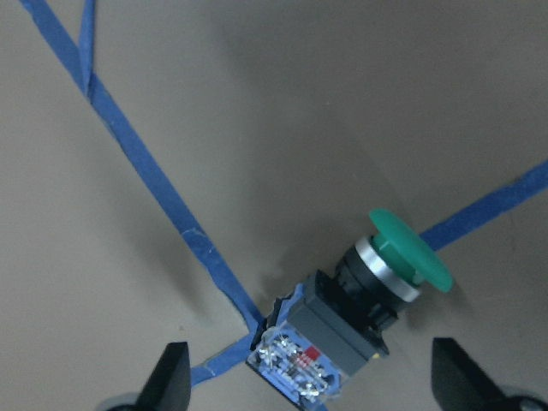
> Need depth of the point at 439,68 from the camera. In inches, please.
6 in.
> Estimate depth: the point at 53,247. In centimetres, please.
18 cm.
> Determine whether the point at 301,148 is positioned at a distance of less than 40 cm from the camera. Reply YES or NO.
YES.
